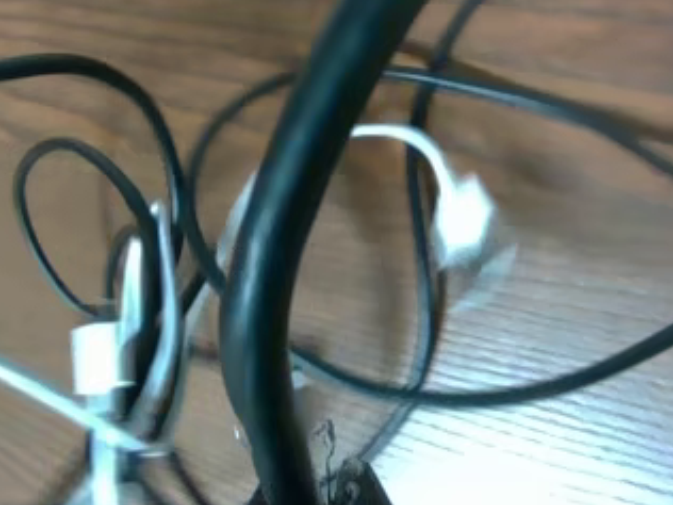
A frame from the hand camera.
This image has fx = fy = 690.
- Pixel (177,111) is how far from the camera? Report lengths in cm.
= 29.3
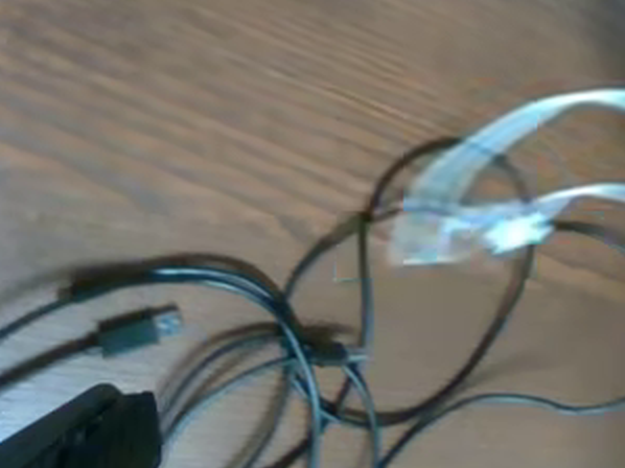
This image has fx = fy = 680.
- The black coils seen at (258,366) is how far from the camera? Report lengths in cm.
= 37.6
